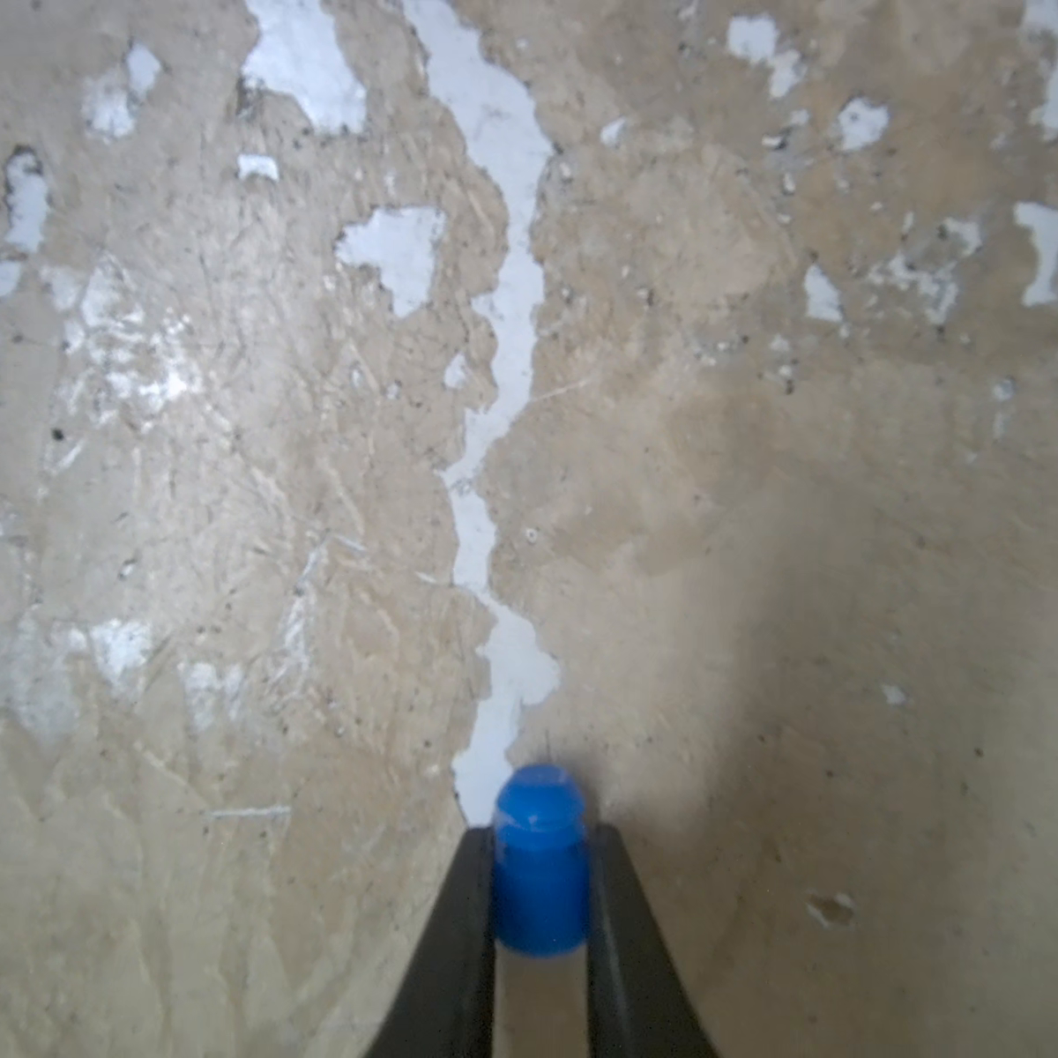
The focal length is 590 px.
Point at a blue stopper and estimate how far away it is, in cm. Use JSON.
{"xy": [539, 806], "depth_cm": 8.7}
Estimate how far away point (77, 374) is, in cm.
9.2
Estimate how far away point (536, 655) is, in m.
0.099
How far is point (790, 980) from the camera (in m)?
0.107
